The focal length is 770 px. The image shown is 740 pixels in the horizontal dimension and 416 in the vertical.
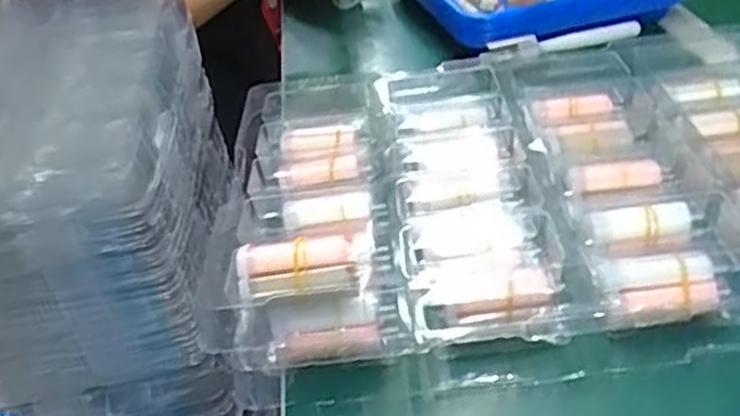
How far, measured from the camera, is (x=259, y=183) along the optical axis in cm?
55.3

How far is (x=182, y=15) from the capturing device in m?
0.705

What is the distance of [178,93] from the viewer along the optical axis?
641mm

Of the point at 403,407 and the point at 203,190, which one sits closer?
the point at 403,407

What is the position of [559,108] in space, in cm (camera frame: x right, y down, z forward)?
(14.4, -7.6, 58.6)

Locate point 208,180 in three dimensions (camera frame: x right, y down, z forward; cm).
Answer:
(-14.9, -2.6, 71.2)

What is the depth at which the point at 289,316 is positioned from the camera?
1.385ft

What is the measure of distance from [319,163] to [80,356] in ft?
0.793

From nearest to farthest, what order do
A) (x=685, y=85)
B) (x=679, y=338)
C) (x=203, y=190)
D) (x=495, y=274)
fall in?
(x=679, y=338)
(x=495, y=274)
(x=685, y=85)
(x=203, y=190)

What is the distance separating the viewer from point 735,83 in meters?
0.582

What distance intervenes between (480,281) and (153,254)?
0.238 m

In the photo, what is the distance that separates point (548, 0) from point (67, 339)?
0.545m

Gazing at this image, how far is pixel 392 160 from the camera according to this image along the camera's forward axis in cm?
56.0

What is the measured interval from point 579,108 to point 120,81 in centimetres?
35.9

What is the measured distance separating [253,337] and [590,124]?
11.77 inches

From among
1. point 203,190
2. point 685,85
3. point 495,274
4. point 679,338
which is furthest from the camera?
point 203,190

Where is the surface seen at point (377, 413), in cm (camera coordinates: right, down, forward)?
(0.4, 11.3, 42.3)

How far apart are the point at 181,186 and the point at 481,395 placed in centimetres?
31.5

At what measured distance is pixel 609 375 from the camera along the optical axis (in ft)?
1.356

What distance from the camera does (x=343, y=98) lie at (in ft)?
2.098

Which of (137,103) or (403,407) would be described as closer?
(403,407)

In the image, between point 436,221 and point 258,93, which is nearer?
point 436,221

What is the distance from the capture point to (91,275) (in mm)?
561
